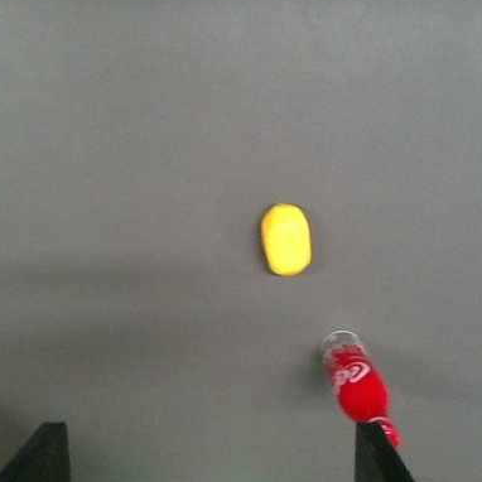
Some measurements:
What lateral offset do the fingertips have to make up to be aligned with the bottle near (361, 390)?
Maybe 131 millimeters to the right.
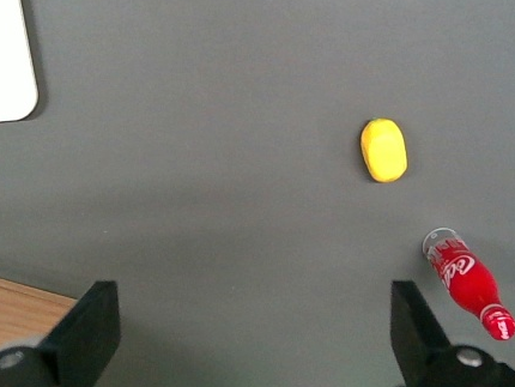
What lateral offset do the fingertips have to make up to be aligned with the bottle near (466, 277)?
Maybe 213 millimeters to the right.
